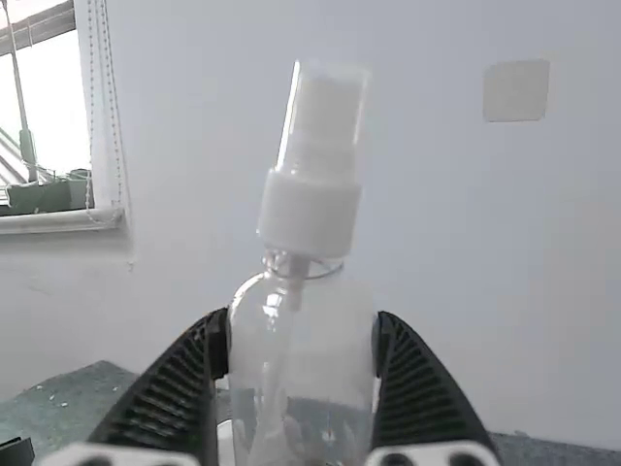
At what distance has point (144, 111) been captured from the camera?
2.112 feet

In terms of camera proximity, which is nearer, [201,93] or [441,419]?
[441,419]

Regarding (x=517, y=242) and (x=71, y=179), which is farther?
(x=71, y=179)

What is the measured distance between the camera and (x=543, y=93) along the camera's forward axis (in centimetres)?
42.6

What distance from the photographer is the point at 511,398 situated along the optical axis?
18.12 inches

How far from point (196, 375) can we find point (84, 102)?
0.739 metres

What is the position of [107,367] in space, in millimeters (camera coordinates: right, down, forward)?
(-352, 221, 729)

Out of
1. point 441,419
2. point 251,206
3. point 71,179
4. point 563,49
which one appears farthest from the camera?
point 71,179

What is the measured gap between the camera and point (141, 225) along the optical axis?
66.7 centimetres

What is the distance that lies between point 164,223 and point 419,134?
1.275 ft

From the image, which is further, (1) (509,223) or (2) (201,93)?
(2) (201,93)

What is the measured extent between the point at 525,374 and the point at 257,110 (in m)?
0.434

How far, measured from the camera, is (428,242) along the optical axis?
484 mm

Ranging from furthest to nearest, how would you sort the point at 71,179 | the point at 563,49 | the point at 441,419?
the point at 71,179 → the point at 563,49 → the point at 441,419

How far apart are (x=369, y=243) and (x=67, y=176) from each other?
0.612 metres

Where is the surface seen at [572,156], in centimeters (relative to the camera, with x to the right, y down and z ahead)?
(24.2, -7.4, 42.1)

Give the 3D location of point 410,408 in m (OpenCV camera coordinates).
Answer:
(0.019, 0.035, 0.089)

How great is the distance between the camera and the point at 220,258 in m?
0.602

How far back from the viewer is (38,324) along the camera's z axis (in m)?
0.813

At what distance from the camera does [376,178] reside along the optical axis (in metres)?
0.505

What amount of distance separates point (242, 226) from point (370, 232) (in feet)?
0.582

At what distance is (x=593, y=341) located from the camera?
16.63 inches

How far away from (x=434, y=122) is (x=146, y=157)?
1.386ft
